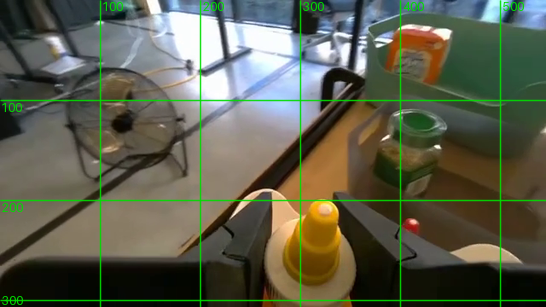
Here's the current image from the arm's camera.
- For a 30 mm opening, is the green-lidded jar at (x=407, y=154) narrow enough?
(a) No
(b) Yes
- (a) No
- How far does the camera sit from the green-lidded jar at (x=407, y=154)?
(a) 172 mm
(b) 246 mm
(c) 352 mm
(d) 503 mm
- (b) 246 mm
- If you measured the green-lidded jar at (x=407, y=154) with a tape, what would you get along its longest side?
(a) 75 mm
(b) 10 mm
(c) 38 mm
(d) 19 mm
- (a) 75 mm
